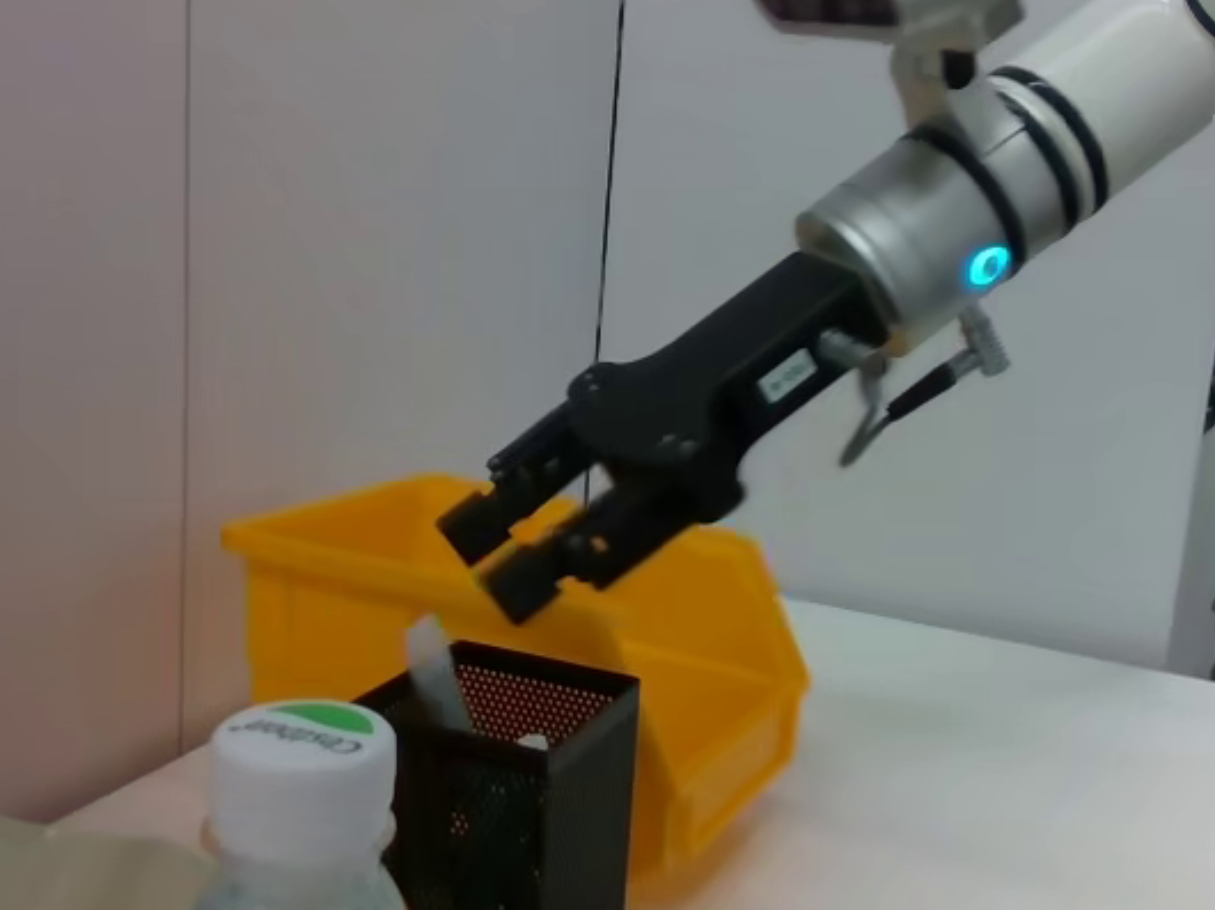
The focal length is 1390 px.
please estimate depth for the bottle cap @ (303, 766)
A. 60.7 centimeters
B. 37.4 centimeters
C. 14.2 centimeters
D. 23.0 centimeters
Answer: D. 23.0 centimeters
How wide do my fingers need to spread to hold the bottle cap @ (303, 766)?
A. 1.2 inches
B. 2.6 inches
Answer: A. 1.2 inches
